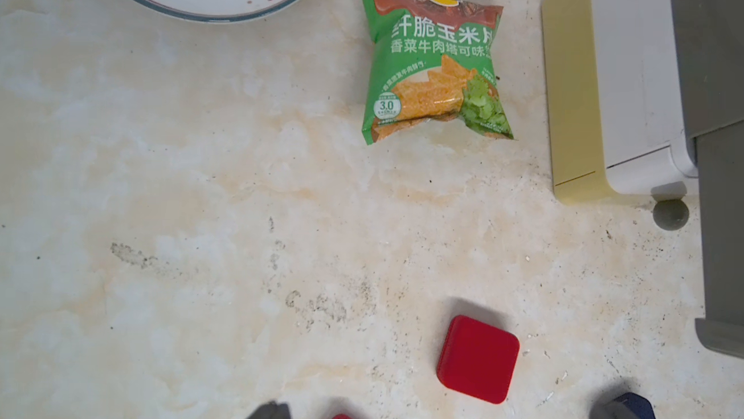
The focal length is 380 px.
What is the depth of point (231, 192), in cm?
29.2
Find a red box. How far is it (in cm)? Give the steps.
Location: (478, 357)
Endpoints: (443, 347), (513, 370)
Span in the image = sqrt((513 - 443)^2 + (370 - 347)^2) = 74 px
True span: about 6.0 cm
Distance from the camera = focal length * true span / span in the image = 380 * 6.0 / 74 = 30.8 cm
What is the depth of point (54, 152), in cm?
26.7
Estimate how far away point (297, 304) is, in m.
0.296
